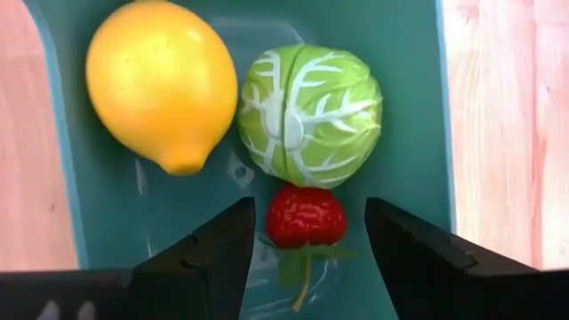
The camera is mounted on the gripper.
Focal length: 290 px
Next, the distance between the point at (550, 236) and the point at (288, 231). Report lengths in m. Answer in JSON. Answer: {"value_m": 0.197}
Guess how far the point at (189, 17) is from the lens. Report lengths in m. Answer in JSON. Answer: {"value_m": 0.087}
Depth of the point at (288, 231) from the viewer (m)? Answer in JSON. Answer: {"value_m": 0.108}
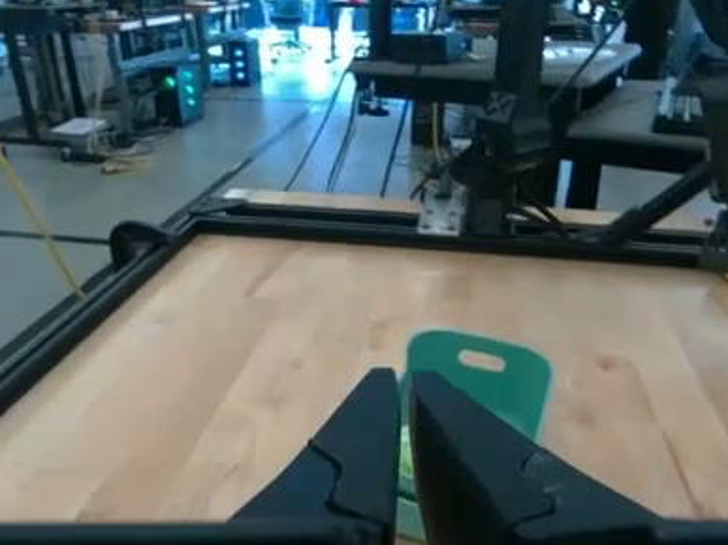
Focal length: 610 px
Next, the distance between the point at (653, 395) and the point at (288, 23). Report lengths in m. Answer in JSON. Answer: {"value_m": 5.330}
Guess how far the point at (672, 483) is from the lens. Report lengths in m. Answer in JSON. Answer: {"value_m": 0.395}
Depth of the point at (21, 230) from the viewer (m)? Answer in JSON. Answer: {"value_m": 2.941}
